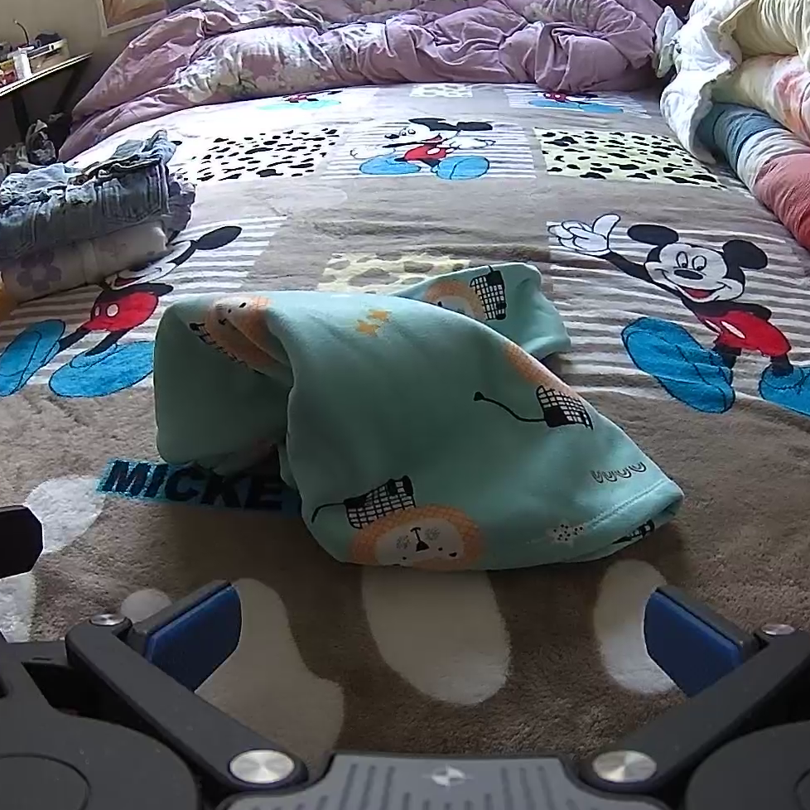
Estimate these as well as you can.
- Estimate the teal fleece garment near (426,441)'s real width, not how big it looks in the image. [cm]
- Something like 14.5 cm.
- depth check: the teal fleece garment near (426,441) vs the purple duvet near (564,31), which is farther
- My answer is the purple duvet.
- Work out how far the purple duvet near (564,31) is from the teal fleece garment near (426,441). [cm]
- It comes to 137.5 cm.
